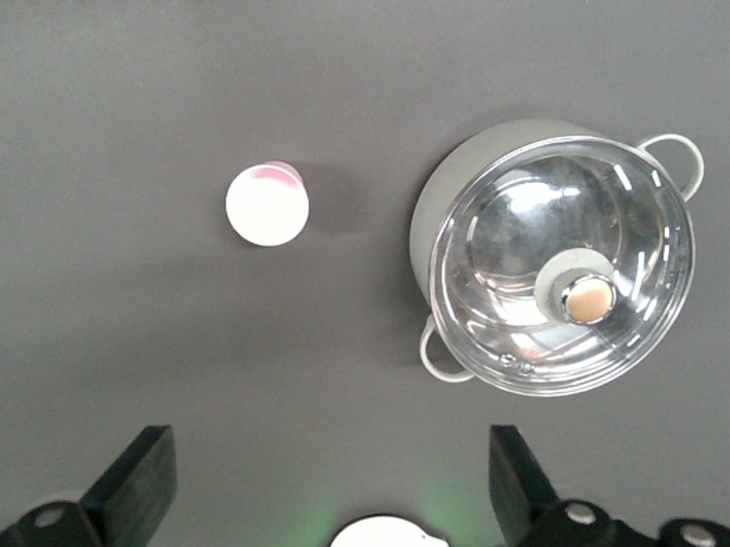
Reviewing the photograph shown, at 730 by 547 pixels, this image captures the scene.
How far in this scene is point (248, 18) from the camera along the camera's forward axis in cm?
51.1

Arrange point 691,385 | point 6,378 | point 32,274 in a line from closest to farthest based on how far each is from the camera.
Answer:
point 32,274, point 6,378, point 691,385

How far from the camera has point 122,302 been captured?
1.991ft

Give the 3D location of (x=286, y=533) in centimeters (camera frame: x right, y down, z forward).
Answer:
(-10.8, 35.5, 73.9)

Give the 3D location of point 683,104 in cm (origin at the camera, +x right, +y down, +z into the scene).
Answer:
(33.8, -18.0, 56.4)

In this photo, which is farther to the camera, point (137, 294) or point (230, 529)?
point (230, 529)

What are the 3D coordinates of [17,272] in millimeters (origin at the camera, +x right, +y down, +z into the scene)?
(-388, -2, 587)

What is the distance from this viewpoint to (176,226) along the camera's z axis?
579mm

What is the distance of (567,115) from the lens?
22.13 inches

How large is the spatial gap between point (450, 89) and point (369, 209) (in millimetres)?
152

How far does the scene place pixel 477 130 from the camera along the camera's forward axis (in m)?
0.563

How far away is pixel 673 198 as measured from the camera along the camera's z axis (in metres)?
0.473

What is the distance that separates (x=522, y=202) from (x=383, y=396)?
29.2 cm

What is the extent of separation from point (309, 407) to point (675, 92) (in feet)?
1.788

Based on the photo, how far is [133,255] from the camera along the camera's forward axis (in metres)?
0.588

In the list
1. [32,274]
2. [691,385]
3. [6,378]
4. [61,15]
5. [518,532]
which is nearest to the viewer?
[518,532]

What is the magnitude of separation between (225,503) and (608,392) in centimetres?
51.9

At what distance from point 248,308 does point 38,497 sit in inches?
15.44

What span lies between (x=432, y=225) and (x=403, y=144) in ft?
0.400

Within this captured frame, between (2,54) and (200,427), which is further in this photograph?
(200,427)

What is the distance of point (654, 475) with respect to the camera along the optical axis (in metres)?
0.740

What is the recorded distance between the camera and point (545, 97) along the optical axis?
0.554 meters
